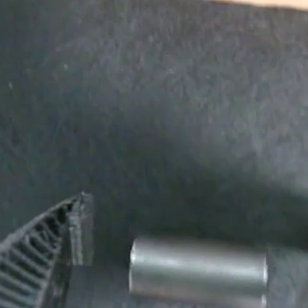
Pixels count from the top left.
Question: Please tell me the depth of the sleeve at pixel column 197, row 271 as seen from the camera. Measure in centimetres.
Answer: 13.1 centimetres.

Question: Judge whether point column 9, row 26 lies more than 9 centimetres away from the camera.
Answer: Yes.

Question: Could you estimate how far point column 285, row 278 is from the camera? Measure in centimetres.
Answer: 13.9 centimetres.

